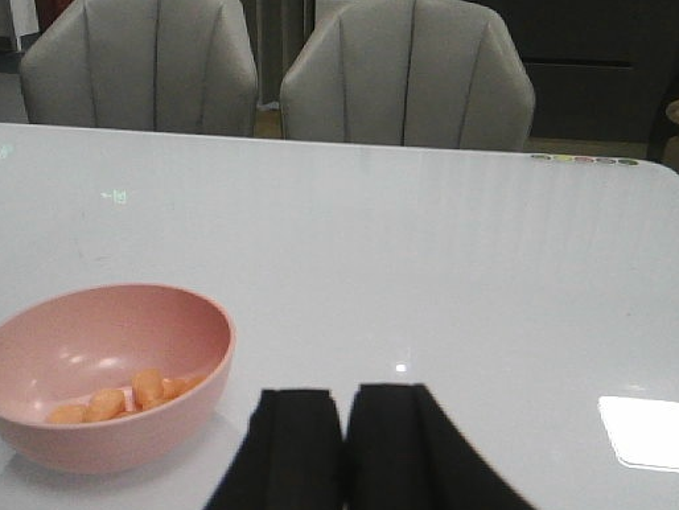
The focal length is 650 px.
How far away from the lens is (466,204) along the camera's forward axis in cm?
71.3

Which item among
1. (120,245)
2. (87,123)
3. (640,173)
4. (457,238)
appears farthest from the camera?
(87,123)

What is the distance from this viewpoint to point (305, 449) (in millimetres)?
90

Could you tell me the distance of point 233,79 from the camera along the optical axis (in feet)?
4.082

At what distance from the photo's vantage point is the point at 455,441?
93 millimetres

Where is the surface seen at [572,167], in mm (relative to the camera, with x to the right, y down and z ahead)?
(298, -112, 843)

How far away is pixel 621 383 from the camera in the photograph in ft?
1.413

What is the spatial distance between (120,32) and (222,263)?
0.961 meters

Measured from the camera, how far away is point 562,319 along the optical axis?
50.1 centimetres

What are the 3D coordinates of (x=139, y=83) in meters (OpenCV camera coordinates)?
(-0.417, -0.356, 1.356)

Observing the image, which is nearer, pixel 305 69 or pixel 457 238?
pixel 457 238

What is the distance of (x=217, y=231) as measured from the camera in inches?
24.54

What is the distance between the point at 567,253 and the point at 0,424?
489mm

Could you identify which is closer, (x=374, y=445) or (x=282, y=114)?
(x=374, y=445)

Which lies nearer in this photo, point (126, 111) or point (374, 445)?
point (374, 445)

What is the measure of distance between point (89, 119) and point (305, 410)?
1382 mm

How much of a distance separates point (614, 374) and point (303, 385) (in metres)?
0.209

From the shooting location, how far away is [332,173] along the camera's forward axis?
31.05 inches

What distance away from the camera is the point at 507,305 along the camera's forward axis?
1.694 feet

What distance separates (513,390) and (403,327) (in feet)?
0.314

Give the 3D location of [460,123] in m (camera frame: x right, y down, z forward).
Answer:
(0.230, -0.250, 1.244)

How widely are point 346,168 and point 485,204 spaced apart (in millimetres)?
187

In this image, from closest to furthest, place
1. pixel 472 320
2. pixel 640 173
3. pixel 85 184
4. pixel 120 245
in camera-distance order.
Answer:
pixel 472 320 < pixel 120 245 < pixel 85 184 < pixel 640 173
